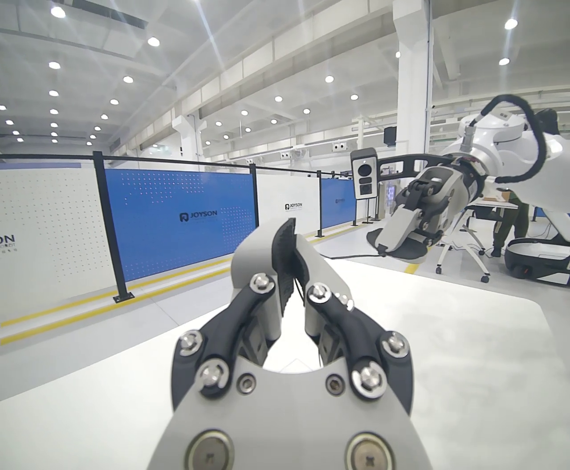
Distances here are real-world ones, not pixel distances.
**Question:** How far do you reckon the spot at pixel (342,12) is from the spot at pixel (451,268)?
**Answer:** 3.96 meters

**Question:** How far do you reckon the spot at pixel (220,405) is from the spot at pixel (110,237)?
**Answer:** 2.02 meters

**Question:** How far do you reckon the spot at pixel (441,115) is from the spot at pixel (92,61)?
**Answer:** 6.55 meters

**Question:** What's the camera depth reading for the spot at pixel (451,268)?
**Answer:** 2.04 meters

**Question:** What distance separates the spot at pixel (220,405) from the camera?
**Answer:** 0.05 meters

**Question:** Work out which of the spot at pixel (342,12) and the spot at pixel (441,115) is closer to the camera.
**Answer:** the spot at pixel (342,12)

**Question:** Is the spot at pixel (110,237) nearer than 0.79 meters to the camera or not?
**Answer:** nope

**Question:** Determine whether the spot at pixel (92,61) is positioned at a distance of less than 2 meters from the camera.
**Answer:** nope

